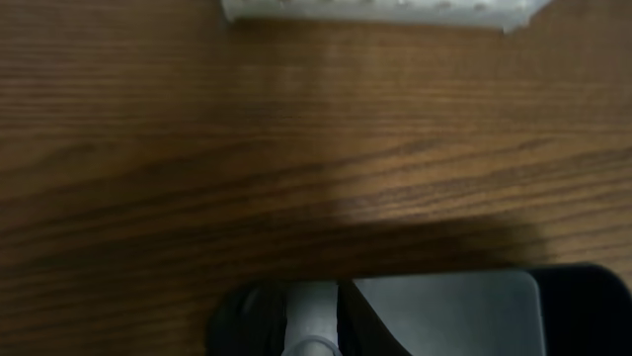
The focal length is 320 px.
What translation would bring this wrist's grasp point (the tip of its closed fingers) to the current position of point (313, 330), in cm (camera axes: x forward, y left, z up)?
(7.3, -0.2, -4.5)

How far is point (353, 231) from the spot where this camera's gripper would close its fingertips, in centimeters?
8.7

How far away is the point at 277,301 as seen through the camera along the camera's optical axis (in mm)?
81

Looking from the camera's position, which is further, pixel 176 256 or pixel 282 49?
pixel 282 49

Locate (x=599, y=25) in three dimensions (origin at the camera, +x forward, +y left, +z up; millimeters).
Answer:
(217, -199, 105)

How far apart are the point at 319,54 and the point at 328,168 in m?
0.071

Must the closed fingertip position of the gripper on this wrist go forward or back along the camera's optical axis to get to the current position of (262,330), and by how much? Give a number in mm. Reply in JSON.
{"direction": "back", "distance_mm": 30}

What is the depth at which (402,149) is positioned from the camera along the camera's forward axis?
0.191m

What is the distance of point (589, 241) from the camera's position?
0.637 ft

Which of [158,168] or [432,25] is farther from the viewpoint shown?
[432,25]

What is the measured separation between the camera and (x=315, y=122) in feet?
0.621

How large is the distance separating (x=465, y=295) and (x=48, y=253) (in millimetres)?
226

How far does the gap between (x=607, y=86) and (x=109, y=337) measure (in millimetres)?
337

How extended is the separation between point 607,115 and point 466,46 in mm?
104

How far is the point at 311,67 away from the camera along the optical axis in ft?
0.637

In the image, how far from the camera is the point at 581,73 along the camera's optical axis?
211mm

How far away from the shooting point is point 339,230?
179 mm

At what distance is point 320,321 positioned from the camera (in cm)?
17.0

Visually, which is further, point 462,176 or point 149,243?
point 462,176

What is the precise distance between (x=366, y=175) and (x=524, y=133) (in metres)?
0.108

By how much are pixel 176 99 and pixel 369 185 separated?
0.122 m

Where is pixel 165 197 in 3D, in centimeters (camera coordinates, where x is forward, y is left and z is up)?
(17.5, 7.9, -1.0)

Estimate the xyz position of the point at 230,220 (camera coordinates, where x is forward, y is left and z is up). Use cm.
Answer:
(17.6, 4.3, -2.2)

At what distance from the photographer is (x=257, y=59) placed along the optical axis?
0.192 meters

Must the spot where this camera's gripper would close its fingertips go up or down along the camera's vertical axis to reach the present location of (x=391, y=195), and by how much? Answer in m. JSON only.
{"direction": "up", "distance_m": 0.026}
